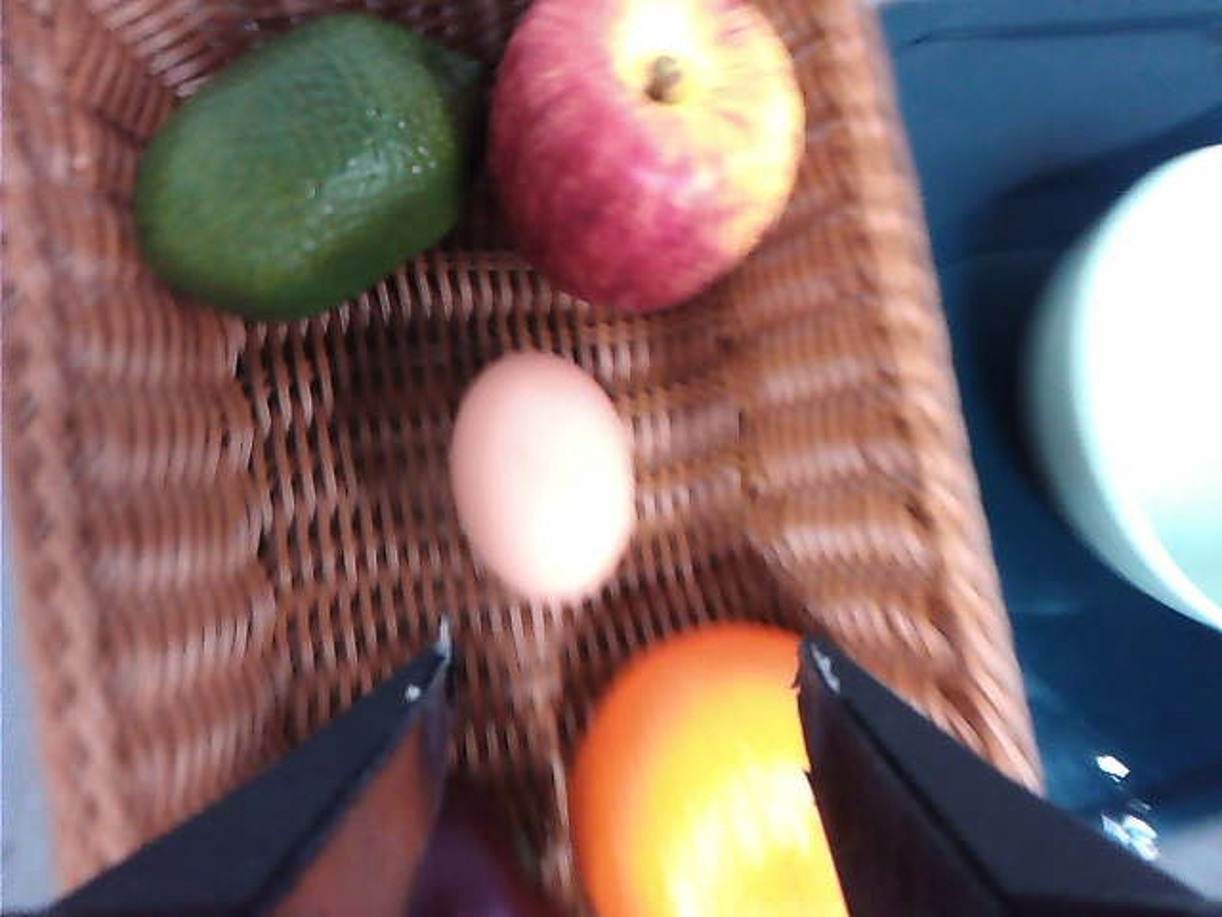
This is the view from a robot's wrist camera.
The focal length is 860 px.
[request] Tell me the width of the egg in the real world.
[reply] 4.3 centimeters.
[request] Report the longest visible dimension of the green avocado.
[reply] 8.5 centimeters.
